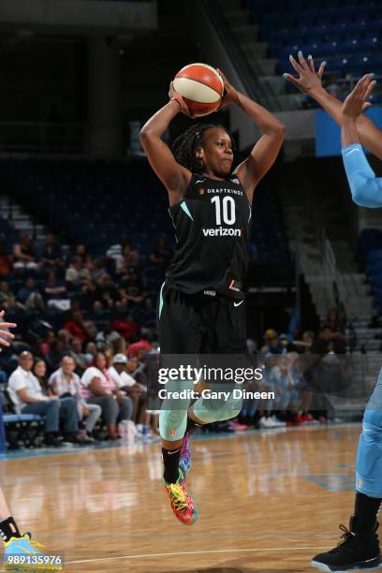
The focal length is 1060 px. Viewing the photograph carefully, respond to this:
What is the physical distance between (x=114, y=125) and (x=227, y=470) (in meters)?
16.4

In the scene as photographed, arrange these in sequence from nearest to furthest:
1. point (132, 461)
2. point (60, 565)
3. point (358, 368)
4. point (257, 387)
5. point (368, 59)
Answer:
point (60, 565), point (257, 387), point (132, 461), point (358, 368), point (368, 59)

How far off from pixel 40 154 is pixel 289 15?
21.9ft

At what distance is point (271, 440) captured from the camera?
1512 centimetres

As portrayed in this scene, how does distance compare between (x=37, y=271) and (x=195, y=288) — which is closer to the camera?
(x=195, y=288)

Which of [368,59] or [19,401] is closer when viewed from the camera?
[19,401]

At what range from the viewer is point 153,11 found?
24.0 m

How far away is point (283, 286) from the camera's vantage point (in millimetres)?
21781

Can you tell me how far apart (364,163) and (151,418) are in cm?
1113

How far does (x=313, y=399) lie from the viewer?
16750 mm

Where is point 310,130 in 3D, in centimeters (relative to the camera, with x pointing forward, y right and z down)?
(2130, 239, -312)

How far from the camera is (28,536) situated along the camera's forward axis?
550 centimetres

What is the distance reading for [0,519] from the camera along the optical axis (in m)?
5.47

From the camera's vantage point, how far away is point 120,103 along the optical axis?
89.0ft

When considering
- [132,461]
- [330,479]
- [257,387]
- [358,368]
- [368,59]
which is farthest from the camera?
[368,59]

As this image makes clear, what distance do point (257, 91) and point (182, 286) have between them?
16.7 metres

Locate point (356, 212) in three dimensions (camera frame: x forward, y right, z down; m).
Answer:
(24.84, 3.86, -1.74)

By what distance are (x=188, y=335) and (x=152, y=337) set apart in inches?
492

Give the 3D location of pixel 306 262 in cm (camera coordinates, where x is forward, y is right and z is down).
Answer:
(2330, 253, -52)

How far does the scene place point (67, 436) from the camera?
14711mm

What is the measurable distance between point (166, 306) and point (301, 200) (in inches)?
804

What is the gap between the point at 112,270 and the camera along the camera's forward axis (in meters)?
19.9

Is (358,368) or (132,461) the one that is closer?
(132,461)
